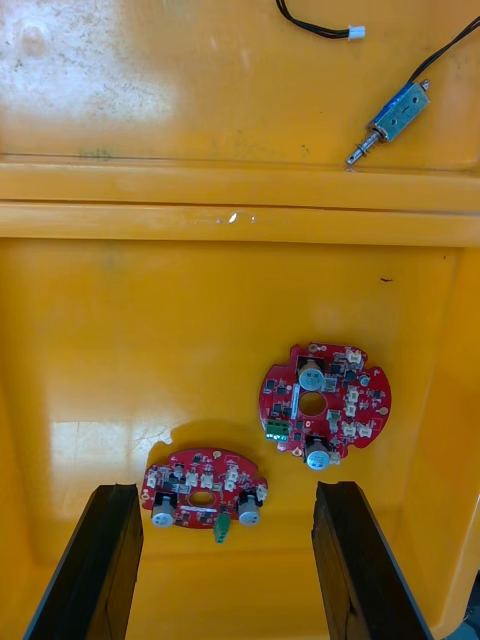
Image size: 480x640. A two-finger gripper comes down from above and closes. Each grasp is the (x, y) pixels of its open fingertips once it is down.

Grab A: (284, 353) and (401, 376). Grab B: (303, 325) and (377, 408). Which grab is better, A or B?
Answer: A

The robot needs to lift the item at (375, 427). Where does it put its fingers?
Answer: [[263, 378], [391, 365]]

